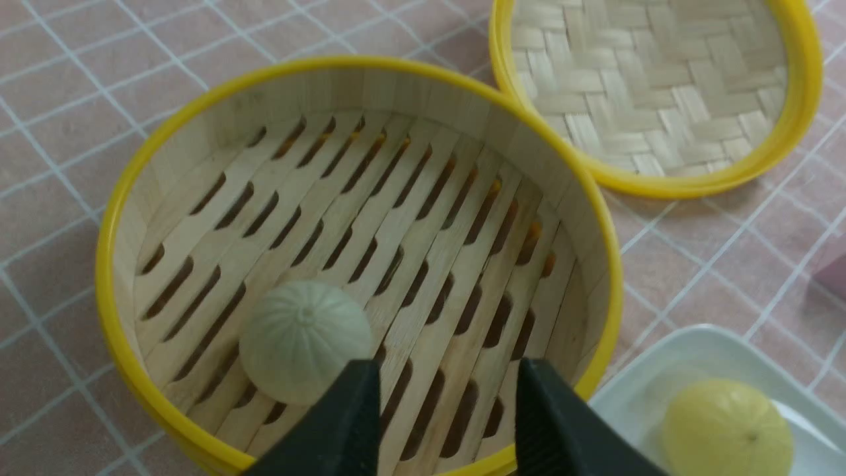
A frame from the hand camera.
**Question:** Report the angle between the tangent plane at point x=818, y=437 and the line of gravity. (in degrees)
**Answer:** about 76°

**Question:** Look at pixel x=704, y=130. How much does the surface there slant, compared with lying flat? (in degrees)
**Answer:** about 14°

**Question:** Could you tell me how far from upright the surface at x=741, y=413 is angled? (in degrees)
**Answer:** about 72°

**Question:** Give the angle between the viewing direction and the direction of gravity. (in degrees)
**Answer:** about 34°

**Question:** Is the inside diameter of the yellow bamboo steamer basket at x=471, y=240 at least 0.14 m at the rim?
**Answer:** yes

